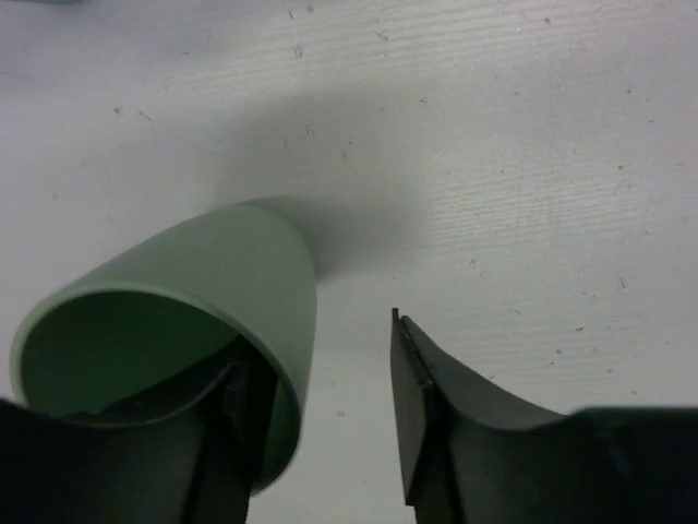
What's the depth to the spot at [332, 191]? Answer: Roughly 19.5 centimeters
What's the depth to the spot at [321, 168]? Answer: Roughly 19.1 centimeters
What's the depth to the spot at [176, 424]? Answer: Roughly 6.7 centimeters
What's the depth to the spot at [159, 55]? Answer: Roughly 17.7 centimeters
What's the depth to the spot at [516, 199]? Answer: Roughly 19.0 centimeters
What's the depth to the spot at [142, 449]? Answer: Roughly 5.8 centimeters
